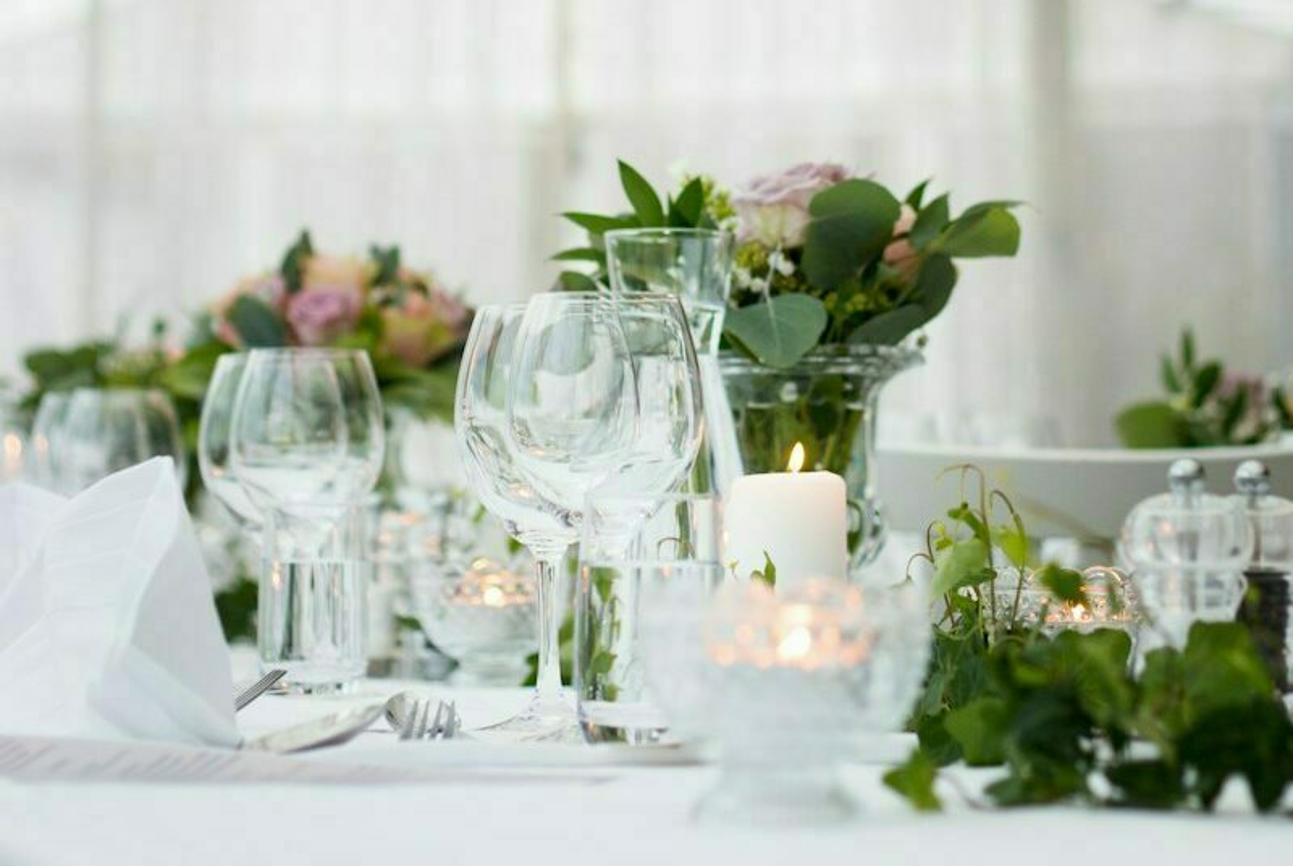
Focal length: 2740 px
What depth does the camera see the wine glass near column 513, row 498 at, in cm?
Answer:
148.1 centimetres
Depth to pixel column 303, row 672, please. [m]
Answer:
1.673 metres
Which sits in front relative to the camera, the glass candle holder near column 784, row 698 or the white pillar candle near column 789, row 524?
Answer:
the glass candle holder
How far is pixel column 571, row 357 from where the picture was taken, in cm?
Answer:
142.4 centimetres
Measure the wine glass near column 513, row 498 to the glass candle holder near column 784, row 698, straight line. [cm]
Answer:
40.6 centimetres
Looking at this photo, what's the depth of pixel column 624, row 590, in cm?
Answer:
131.9 centimetres
